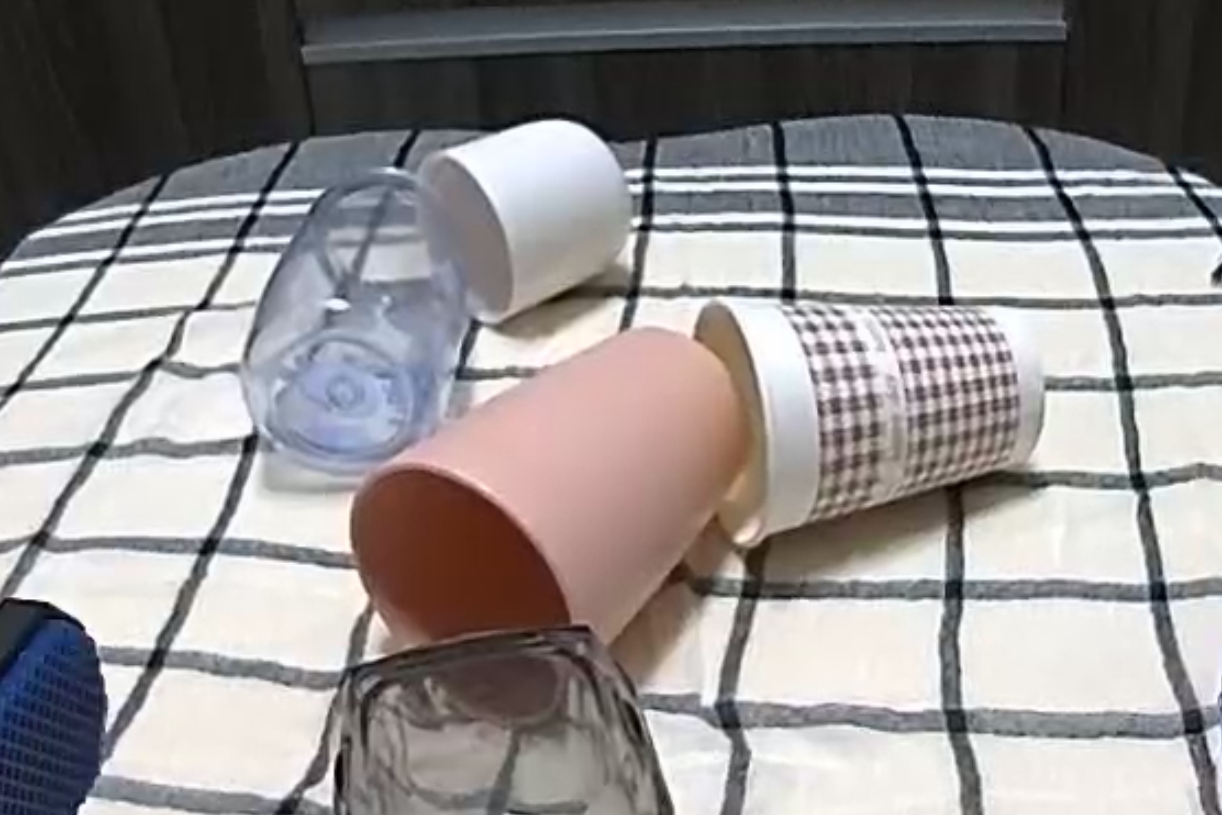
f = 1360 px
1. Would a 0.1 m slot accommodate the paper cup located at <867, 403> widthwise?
yes
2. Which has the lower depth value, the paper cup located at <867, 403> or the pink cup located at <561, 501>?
the pink cup
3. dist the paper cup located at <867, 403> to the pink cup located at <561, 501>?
96 mm
